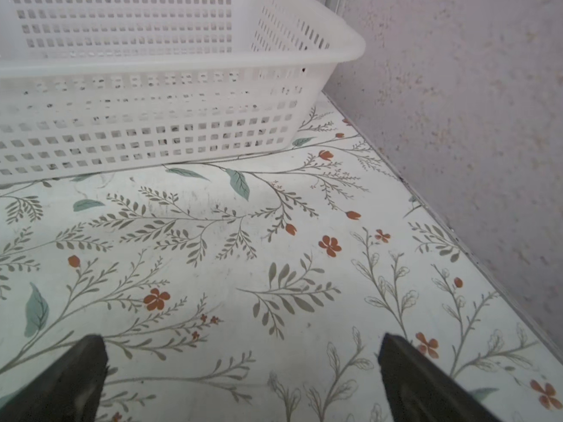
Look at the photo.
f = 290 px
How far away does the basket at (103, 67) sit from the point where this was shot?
About 5.5 in.
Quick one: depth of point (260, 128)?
About 9.3 in.
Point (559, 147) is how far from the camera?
About 9.1 in.
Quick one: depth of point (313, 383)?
About 6.5 in.
